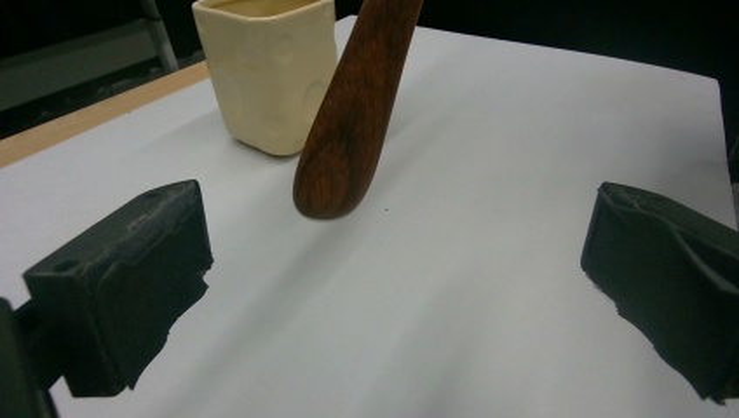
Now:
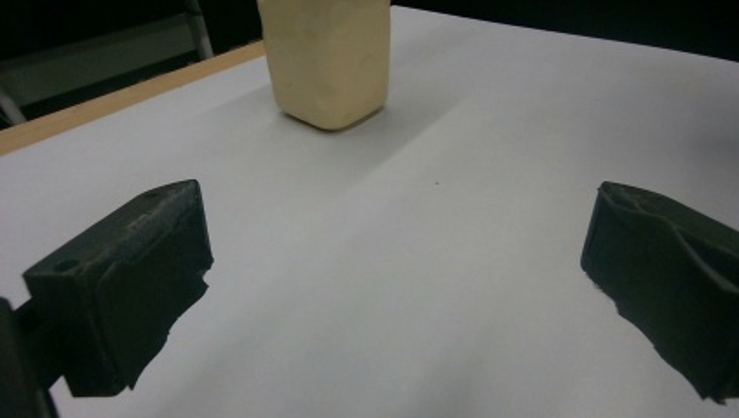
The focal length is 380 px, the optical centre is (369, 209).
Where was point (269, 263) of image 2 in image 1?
[215, 304]
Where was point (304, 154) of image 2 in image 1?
[255, 182]
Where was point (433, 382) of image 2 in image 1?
out of view
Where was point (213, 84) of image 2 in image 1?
[164, 107]
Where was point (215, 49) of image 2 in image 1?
[178, 55]
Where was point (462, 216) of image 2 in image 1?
[410, 243]
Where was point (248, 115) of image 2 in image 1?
[199, 141]
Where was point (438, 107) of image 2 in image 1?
[391, 125]
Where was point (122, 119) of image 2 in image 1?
[67, 150]
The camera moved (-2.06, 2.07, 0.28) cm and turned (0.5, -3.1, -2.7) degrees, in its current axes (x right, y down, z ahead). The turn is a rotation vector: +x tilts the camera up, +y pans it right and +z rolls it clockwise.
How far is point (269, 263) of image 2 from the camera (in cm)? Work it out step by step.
Match in image 1: (215, 304)
Lens distortion: small
With the camera's turn undone = (215, 304) rotated by (-0.5, 3.1, 2.7) degrees = (234, 299)
Disparity in y = 299 - 263 = 36 px
Pixels from centre = 299 - 209 = 90 px
Depth = (focal length * move down - pixels from centre * move ahead) / disparity = (380 * 2.07 - 90 * 0.28) / 36 = (786.6 - 25.2) / 36 = 761.4 / 36 = 21.1 cm
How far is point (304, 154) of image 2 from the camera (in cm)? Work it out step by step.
Match in image 1: (255, 182)
Lens distortion: small
With the camera's turn undone = (255, 182) rotated by (-0.5, 3.1, 2.7) degrees = (278, 181)
Disparity in y = 181 - 154 = 27 px
Pixels from centre = 181 - 209 = -28 px
Depth = (focal length * move down - pixels from centre * move ahead) / disparity = (380 * 2.07 - (-28) * 0.28) / 27 = (786.6 - (-7.84)) / 27 = 794.44 / 27 = 29.4 cm
